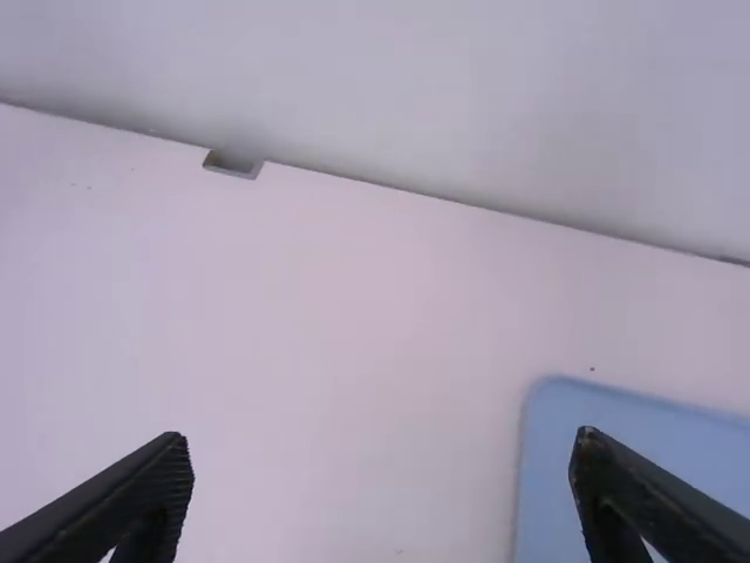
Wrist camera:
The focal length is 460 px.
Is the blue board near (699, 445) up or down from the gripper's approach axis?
Down
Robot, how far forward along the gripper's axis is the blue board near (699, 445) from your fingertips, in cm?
23 centimeters
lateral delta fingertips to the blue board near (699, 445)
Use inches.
Right: 11 inches
